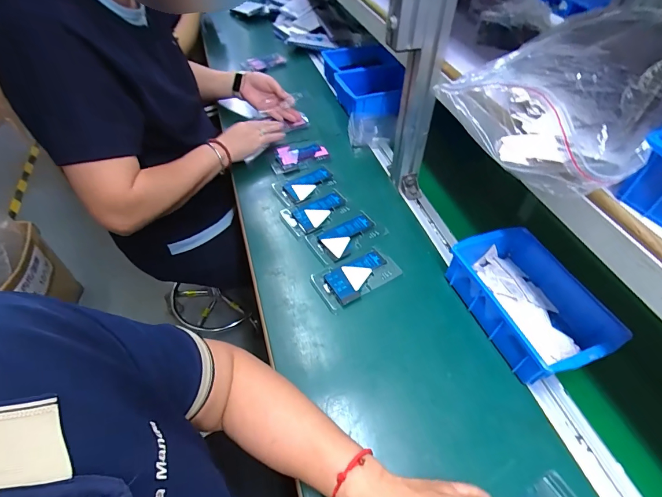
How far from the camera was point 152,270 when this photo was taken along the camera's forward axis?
0.835 meters

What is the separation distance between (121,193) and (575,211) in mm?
589

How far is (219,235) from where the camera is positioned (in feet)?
2.656

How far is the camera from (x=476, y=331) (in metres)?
0.503

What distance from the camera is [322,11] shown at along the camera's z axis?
3.771 ft

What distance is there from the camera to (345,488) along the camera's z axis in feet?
1.084

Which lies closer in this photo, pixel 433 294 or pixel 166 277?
pixel 433 294

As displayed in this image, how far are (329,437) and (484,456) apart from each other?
17.4cm

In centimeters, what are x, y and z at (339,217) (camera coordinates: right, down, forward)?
(1.6, -5.5, 63.7)

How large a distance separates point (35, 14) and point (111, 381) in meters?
0.527

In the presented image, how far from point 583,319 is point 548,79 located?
313 mm

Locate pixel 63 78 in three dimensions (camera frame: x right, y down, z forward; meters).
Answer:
(-0.415, -0.264, 0.562)

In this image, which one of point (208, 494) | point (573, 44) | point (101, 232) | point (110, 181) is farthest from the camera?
point (101, 232)

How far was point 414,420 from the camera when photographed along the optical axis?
0.423 meters

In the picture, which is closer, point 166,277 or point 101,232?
point 166,277

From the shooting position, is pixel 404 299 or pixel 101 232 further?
pixel 101 232

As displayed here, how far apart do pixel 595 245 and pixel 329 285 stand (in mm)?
328

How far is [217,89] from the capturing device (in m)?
0.842

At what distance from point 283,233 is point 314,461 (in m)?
0.370

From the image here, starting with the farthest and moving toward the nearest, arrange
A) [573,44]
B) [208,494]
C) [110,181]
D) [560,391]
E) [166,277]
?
1. [166,277]
2. [110,181]
3. [560,391]
4. [573,44]
5. [208,494]

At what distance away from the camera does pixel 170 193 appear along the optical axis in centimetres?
58.1

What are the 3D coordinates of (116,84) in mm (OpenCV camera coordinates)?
(-342, -260, 576)

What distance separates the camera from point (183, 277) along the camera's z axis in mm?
846
